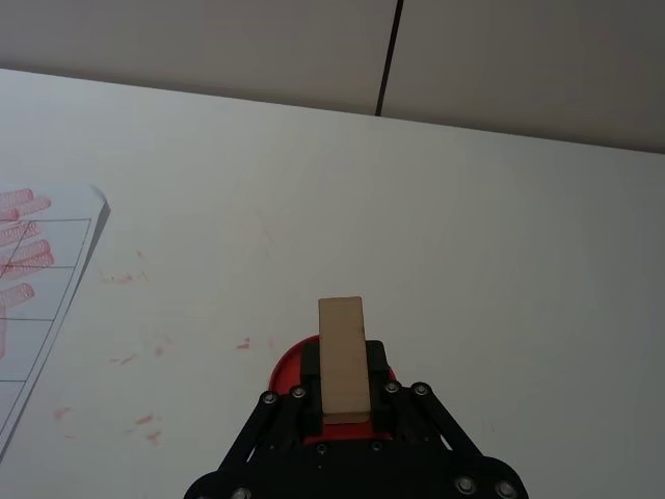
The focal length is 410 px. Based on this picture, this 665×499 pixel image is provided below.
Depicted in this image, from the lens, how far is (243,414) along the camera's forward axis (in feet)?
0.666

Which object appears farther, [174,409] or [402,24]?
[402,24]

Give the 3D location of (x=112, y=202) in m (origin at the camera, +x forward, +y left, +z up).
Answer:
(0.268, 0.146, 0.031)

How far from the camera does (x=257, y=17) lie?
0.322 metres

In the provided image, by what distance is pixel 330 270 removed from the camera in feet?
0.849

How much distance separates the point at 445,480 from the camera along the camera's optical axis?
3.85 inches

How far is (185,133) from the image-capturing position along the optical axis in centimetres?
31.0

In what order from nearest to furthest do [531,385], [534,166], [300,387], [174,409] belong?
[300,387]
[174,409]
[531,385]
[534,166]

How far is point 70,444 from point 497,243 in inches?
10.70

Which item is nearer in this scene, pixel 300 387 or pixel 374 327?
pixel 300 387

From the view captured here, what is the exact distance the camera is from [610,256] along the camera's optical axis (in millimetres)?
288

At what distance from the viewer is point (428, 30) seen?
321mm

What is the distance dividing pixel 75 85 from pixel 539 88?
0.390 m

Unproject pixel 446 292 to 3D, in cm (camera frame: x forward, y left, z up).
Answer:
(25.7, -7.0, -2.7)

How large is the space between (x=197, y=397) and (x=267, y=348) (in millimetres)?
43

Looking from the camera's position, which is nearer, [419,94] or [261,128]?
[261,128]

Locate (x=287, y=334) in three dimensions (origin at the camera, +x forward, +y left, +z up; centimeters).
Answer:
(23.3, 2.7, -4.8)

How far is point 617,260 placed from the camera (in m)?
0.286

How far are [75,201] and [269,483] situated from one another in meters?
0.243

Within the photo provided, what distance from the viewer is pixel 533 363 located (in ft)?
0.772

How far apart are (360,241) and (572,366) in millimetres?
147

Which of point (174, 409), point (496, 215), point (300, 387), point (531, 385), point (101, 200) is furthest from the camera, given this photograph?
point (496, 215)

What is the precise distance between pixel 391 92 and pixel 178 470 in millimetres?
322
